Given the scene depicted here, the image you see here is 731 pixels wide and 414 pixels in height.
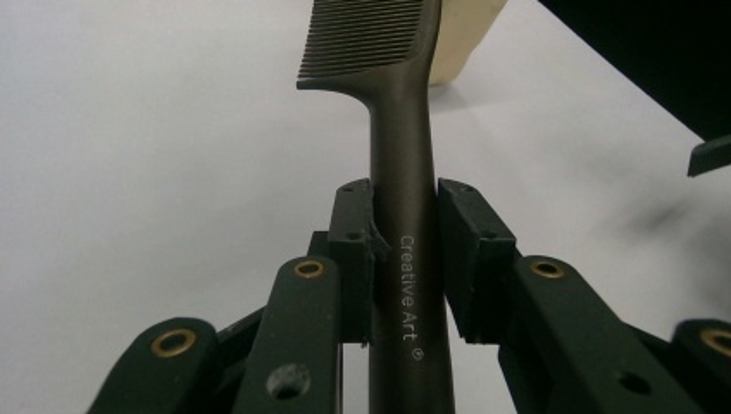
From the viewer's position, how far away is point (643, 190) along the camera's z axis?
0.35 metres

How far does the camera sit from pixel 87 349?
0.456ft

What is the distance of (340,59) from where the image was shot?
4.66 inches

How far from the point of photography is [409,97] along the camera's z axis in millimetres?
104

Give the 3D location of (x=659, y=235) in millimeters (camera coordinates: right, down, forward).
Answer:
(254, 24, 321)

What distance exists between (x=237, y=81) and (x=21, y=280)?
160mm

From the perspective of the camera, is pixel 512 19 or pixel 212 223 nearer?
pixel 212 223

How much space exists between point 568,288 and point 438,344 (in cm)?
2.9

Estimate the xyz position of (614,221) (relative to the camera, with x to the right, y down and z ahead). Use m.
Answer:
(0.208, 0.012, 0.311)

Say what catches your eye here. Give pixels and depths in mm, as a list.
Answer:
- comb [402,173]: 94 mm
- cup [466,33]: 276 mm

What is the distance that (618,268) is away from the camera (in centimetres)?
27.6

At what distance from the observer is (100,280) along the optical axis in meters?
0.15

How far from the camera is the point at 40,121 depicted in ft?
0.60

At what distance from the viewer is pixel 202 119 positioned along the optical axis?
0.722ft

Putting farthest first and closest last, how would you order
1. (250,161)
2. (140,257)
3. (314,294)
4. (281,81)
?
(281,81) > (250,161) > (140,257) > (314,294)

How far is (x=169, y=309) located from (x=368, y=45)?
0.13 meters

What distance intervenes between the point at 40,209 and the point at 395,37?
6.52 inches

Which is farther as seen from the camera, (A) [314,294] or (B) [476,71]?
(B) [476,71]
